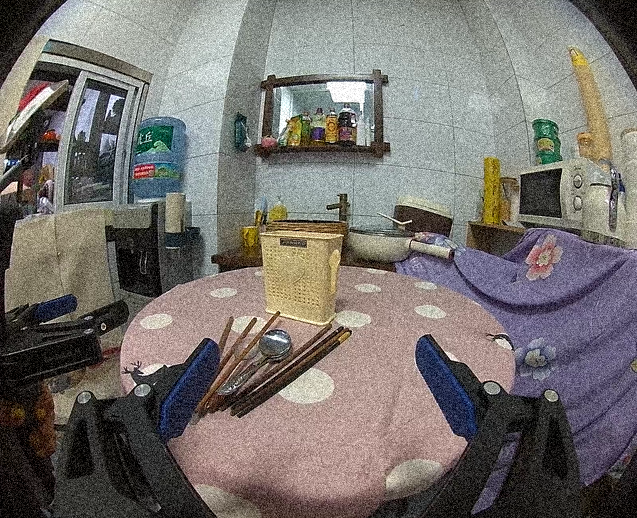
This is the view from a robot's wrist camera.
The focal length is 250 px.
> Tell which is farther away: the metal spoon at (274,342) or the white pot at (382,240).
The white pot.
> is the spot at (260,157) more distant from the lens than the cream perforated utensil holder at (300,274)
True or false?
True.
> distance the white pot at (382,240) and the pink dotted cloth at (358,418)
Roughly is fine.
768 millimetres.
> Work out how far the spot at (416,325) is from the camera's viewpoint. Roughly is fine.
415 millimetres.
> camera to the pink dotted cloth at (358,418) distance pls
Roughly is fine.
214 millimetres.
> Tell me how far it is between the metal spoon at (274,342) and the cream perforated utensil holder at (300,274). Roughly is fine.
136 millimetres.
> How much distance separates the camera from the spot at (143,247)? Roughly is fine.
857 millimetres.
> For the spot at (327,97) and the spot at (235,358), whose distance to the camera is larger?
The spot at (327,97).
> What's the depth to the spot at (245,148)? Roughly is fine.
1145 millimetres.
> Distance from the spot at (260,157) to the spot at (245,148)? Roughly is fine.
233 millimetres.
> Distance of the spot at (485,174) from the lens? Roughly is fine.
1022 millimetres.
